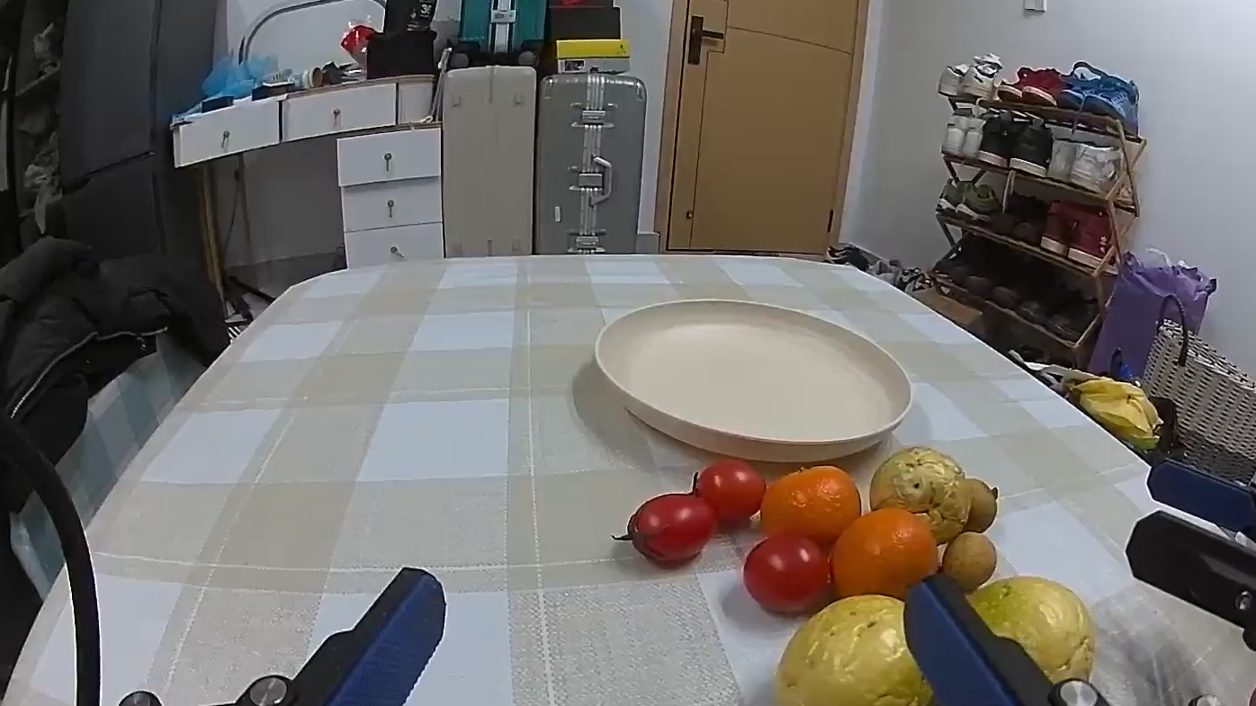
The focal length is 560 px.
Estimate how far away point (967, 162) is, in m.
1.742
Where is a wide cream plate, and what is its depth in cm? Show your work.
Position in the image: (744, 379)
Edges: (596, 356), (909, 405)
Apparent size = √((909 − 596)² + (405 − 356)²) = 317 px
Actual size ≈ 23.1 cm
Distance from the camera = focal length × actual size / apparent size = 560 × 23.1 / 317 = 40.8 cm
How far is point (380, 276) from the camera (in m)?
0.608
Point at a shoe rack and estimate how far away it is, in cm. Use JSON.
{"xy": [1104, 131], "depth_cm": 124.6}
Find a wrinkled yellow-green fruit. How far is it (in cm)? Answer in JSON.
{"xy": [849, 680], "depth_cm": 15.3}
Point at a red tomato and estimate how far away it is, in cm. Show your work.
Position in the image: (785, 574)
Edges: (744, 573), (829, 573)
Apparent size = 829 − 744 = 85 px
Actual size ≈ 3.7 cm
Distance from the camera = focal length × actual size / apparent size = 560 × 3.7 / 85 = 24.4 cm
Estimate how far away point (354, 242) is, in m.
1.754
